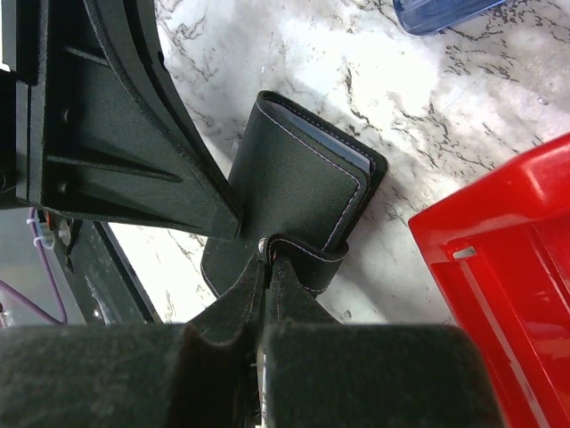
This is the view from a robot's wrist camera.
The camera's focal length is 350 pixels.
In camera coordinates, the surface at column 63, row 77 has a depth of 4.7in.
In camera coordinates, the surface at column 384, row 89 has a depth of 5.5in.
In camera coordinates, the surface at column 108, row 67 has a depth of 4.8in.
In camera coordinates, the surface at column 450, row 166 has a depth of 5.0in.
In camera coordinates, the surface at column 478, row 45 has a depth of 4.6in.
